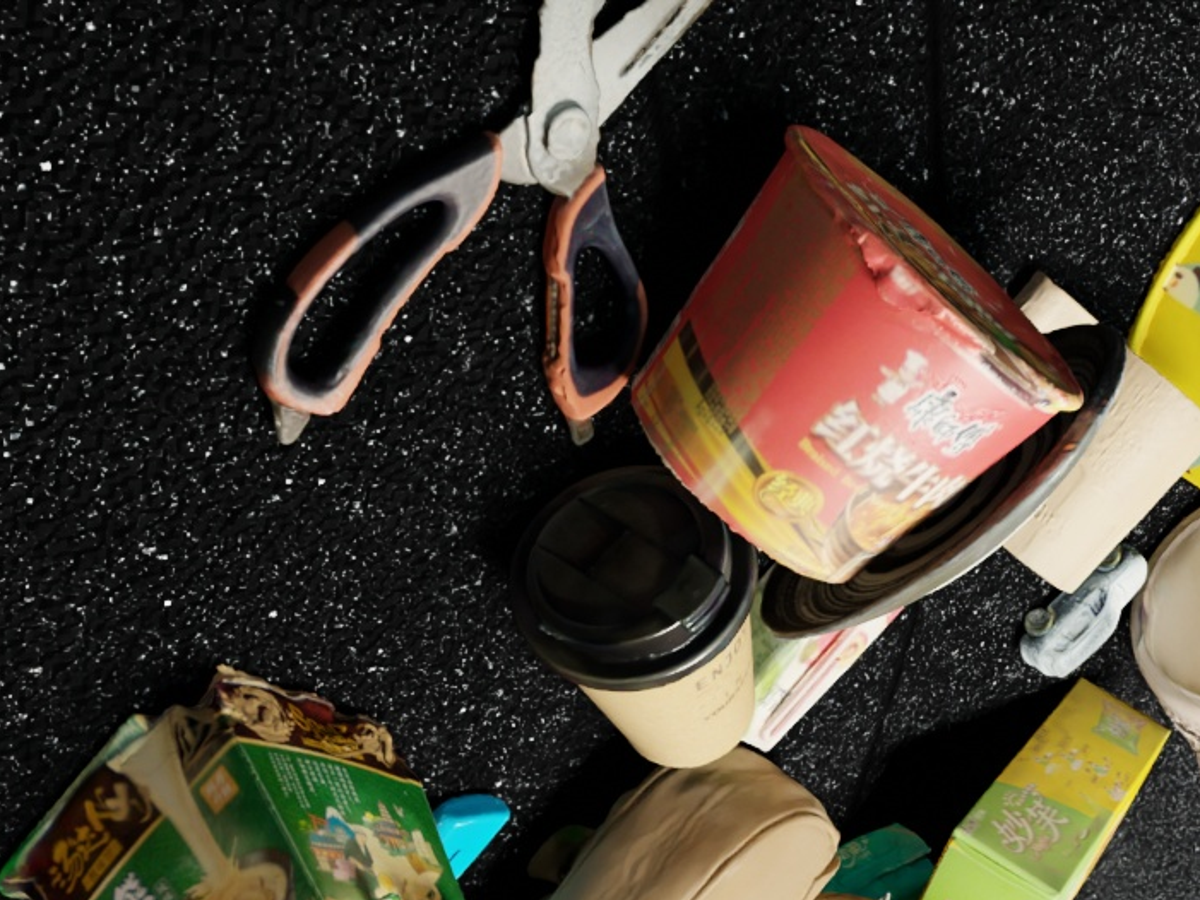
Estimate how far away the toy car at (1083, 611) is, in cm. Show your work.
Opposite edges: (1020, 657), (1148, 565)
Actual size across the view ≈ 9.1 cm
Apparent size = √((1148 − 1020)² + (657 − 565)²) = 158 px
Focal length ≈ 1570 px
Depth = focal length × actual size ÷ apparent size = 1570 × 9.1 ÷ 158 = 90.4 cm
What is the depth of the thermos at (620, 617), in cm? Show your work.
Opposite edges: (658, 467), (658, 766)
Actual size across the view ≈ 11.9 cm
Apparent size = 766 − 467 = 299 px
Depth = focal length × actual size ÷ apparent size = 1570 × 11.9 ÷ 299 = 62.5 cm
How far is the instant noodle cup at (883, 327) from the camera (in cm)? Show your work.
Opposite edges: (790, 128), (1073, 411)
Actual size across the view ≈ 14.2 cm
Apparent size = √((1073 − 790)² + (411 − 128)²) = 400 px
Depth = focal length × actual size ÷ apparent size = 1570 × 14.2 ÷ 400 = 55.7 cm
